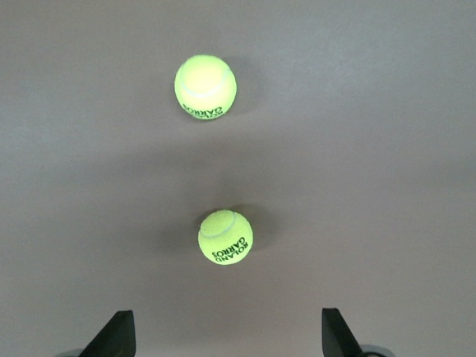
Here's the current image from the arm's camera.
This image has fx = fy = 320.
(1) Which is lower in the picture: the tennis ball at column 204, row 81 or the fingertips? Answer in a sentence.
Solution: The fingertips are lower in the picture.
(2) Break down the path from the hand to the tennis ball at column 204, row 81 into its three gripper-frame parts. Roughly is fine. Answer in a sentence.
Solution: It needs 34mm left, 159mm up and 180mm forward.
